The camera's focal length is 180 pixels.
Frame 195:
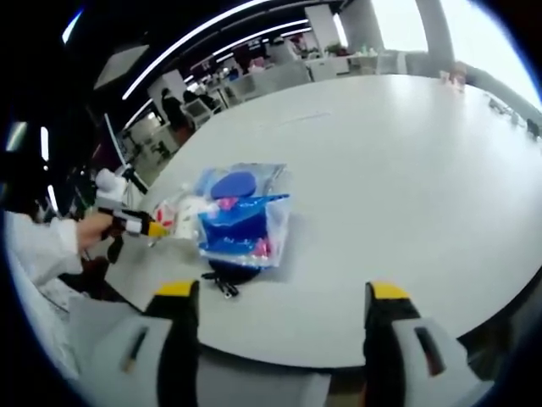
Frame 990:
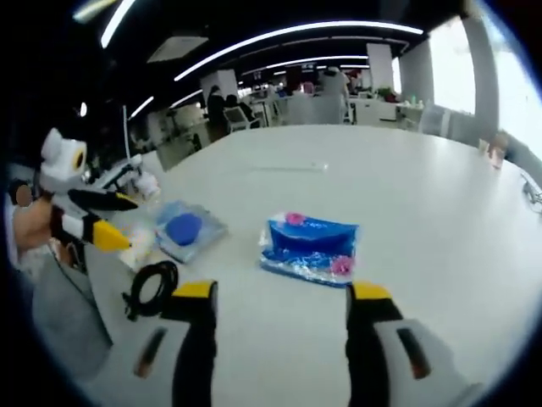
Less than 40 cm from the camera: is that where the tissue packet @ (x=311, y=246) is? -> Yep
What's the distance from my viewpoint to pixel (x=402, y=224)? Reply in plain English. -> Pixel (x=402, y=224) sits about 24.7 cm away.
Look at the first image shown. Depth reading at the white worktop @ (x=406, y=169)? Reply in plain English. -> Estimated at 24.1 cm.
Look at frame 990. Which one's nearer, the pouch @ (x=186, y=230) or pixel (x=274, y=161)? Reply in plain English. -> The pouch @ (x=186, y=230), it seems.
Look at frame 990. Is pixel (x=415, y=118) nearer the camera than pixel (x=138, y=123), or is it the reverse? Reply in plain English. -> Looks like pixel (x=415, y=118).
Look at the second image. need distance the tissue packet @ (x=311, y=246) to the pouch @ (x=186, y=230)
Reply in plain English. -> Approximately 24.2 cm.
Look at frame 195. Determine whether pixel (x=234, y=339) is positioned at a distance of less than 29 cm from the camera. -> Yep
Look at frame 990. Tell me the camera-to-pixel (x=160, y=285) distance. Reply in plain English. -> Close to 21.9 cm.
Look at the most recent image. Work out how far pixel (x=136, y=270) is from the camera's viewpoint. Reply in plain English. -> 24.2 cm.
